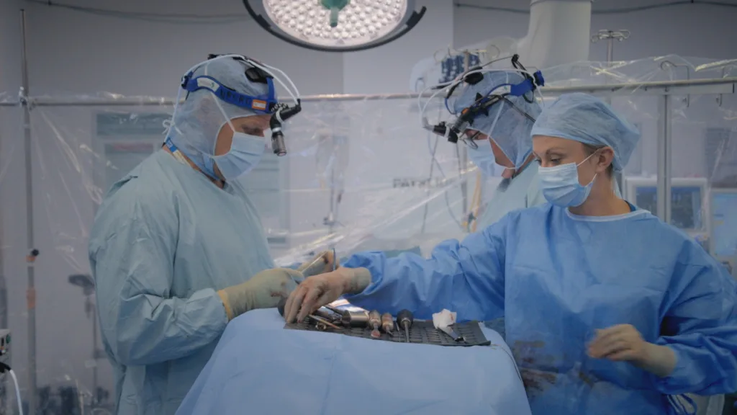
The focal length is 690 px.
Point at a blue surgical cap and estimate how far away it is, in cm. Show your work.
Location: (209, 111)
Opposite edges: (182, 150), (242, 62)
Span in pixels = sqrt((242 - 182)^2 + (150 - 62)^2) = 107 px
True span ≈ 24.0 cm
Depth = focal length * true span / span in pixels = 690 * 24.0 / 107 = 154.8 cm
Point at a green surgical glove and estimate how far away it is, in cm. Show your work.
Location: (259, 291)
Opposite edges: (224, 305), (301, 274)
Span in pixels = sqrt((301 - 224)^2 + (305 - 274)^2) = 83 px
True span ≈ 17.0 cm
Depth = focal length * true span / span in pixels = 690 * 17.0 / 83 = 141.3 cm
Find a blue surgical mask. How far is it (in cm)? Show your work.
Location: (237, 153)
Opposite edges: (231, 179), (242, 132)
Span in pixels = sqrt((242 - 231)^2 + (179 - 132)^2) = 48 px
True span ≈ 11.1 cm
Depth = focal length * true span / span in pixels = 690 * 11.1 / 48 = 159.6 cm
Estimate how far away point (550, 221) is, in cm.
135.9
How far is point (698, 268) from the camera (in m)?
1.214
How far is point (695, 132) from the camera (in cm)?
224.6
